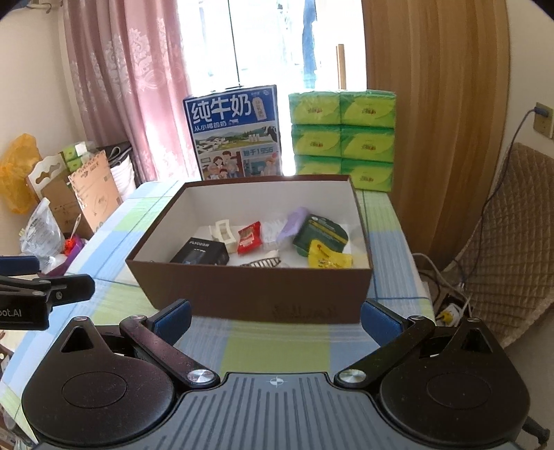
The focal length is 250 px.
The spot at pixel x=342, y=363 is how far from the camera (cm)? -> 30.1 centimetres.
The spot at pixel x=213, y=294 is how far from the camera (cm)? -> 33.7 centimetres.
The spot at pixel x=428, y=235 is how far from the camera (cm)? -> 83.1 centimetres.
